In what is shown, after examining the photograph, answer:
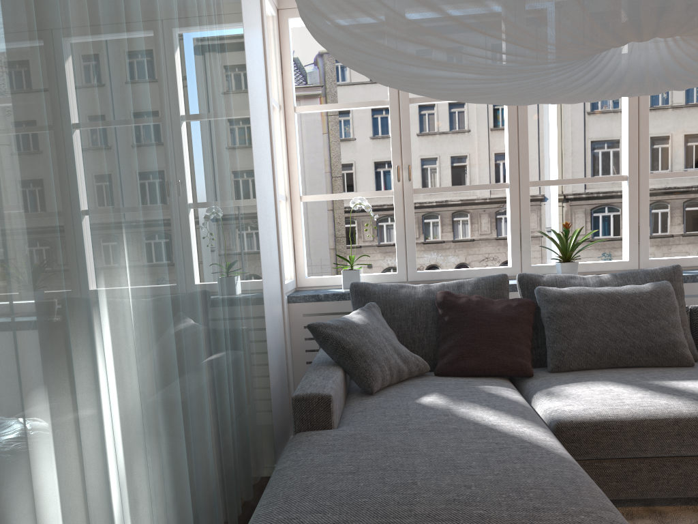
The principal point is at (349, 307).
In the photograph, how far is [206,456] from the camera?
186cm

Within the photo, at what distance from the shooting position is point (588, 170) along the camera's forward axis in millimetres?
49847

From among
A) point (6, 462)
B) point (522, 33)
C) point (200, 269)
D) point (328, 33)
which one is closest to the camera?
point (6, 462)

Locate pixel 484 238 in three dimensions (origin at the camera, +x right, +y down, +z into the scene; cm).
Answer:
(1268, -645, 5649)

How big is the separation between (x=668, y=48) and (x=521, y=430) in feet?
4.02

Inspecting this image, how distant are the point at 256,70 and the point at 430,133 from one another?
57.2 meters

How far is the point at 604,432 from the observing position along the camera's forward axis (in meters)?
2.19

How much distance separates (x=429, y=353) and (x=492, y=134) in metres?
56.0

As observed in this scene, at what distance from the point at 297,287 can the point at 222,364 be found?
5.60 ft

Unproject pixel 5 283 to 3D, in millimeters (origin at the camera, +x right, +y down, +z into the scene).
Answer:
(-534, -37, 938)

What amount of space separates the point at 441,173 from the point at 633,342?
56693 mm

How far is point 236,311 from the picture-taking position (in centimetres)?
230

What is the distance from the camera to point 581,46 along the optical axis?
3.62ft

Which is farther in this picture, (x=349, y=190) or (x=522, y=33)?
(x=349, y=190)

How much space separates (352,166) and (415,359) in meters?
59.2

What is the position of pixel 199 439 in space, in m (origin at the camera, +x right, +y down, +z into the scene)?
(-0.45, 0.39, 1.81)

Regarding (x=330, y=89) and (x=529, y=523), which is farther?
(x=330, y=89)

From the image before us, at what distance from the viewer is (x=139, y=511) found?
54.0 inches

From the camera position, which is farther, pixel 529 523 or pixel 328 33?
pixel 529 523

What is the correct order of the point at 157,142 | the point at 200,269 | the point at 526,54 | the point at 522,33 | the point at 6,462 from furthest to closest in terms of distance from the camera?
1. the point at 200,269
2. the point at 157,142
3. the point at 526,54
4. the point at 522,33
5. the point at 6,462

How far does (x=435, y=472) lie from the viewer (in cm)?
172

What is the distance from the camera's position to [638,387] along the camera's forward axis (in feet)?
8.10

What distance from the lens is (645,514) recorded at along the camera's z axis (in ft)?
7.50
